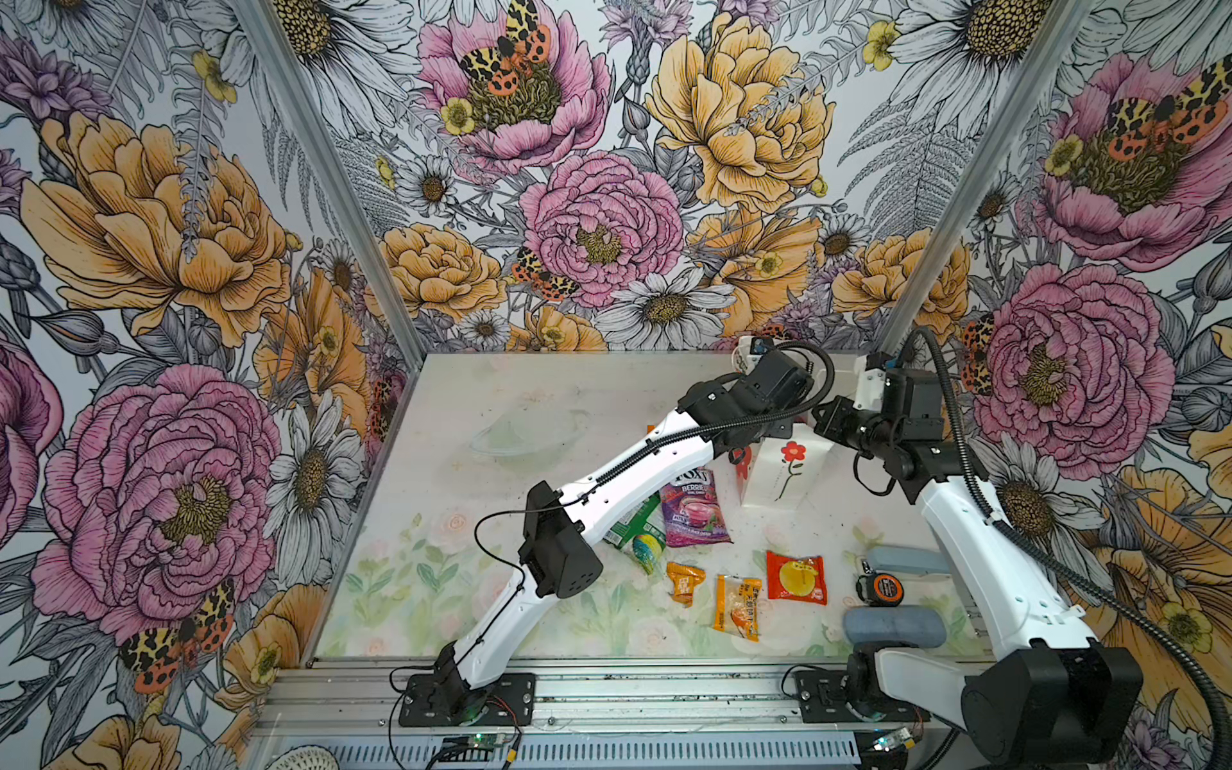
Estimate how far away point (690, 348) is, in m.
1.26
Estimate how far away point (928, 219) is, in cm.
100.5
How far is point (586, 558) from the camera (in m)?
0.53
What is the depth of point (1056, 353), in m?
0.78
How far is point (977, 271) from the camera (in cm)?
95.8
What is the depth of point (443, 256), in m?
1.05
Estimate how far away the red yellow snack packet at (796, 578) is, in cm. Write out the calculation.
Endpoints: (766, 576), (827, 581)
Real span ≈ 10.7 cm
Apparent span = √((827 − 766)² + (581 − 576)²) = 61 px
Focal length ≈ 490 px
Distance = focal length × real span / apparent span = 490 × 10.7 / 61 = 86.0 cm
